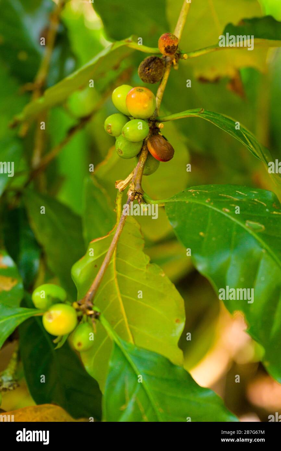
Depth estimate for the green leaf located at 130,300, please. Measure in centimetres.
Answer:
28.6 centimetres
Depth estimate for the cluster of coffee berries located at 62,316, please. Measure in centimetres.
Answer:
24.6 centimetres
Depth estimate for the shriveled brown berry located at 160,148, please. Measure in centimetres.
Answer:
25.8 centimetres
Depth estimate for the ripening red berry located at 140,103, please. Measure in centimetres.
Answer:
25.5 centimetres
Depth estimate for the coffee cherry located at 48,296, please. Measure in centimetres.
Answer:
25.7 centimetres
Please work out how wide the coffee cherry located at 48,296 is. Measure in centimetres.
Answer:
1.0 centimetres
